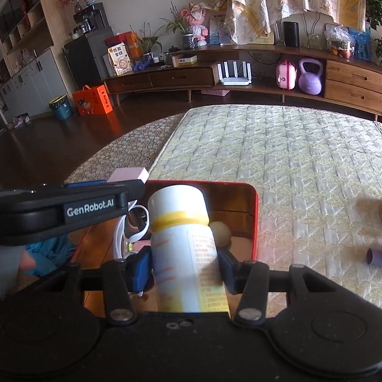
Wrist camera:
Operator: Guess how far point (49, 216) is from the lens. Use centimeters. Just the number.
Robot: 8
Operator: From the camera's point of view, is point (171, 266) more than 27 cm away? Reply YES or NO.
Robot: NO.
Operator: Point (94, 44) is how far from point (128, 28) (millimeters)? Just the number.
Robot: 384
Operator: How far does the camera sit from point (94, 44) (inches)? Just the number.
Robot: 65
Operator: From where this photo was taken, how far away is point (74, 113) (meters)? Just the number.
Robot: 2.33
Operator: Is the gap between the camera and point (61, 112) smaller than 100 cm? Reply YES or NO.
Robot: NO.
